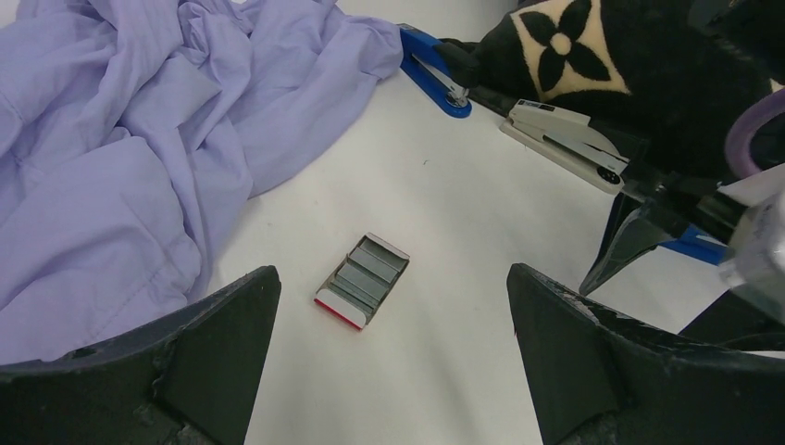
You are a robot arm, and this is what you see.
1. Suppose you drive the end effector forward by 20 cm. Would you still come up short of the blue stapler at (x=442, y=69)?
Yes
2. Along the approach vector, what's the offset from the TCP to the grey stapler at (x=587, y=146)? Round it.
10 in
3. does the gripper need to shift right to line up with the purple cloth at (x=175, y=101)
No
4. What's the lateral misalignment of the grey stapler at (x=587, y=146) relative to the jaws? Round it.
8 in right
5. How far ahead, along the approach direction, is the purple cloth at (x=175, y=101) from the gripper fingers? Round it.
6 in
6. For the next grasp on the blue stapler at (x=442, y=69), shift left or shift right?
Right
